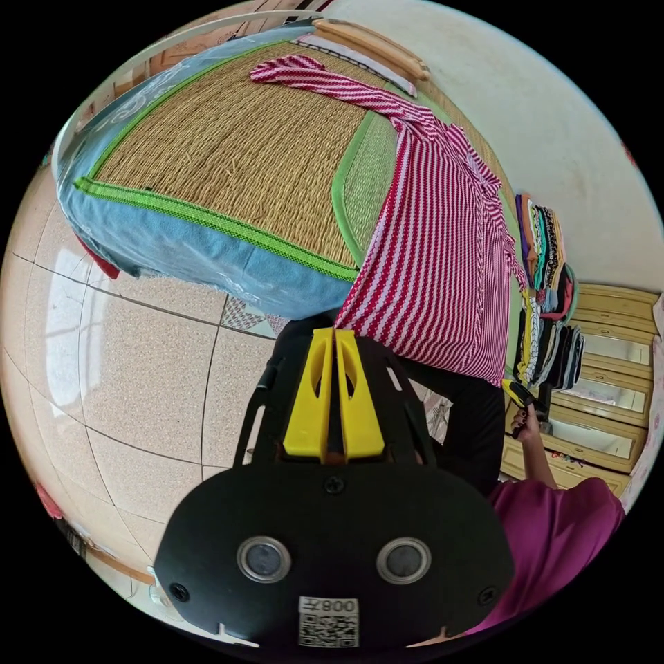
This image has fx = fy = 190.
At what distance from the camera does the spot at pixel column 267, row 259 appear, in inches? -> approximately 9.3 inches
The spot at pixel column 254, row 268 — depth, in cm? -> approximately 24.4 centimetres
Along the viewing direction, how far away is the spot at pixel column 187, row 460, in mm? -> approximately 829 millimetres
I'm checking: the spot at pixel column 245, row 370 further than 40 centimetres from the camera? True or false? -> true
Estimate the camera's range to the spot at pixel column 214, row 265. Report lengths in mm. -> approximately 257 millimetres
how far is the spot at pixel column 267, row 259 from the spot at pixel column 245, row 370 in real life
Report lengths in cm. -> approximately 83.6 centimetres
